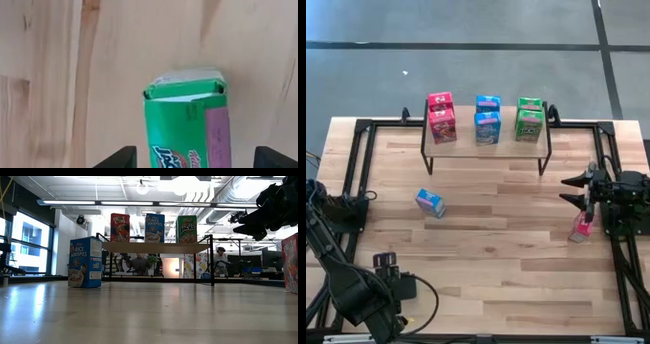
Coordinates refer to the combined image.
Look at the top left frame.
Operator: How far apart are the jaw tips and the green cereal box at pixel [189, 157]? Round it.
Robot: 0.03 m
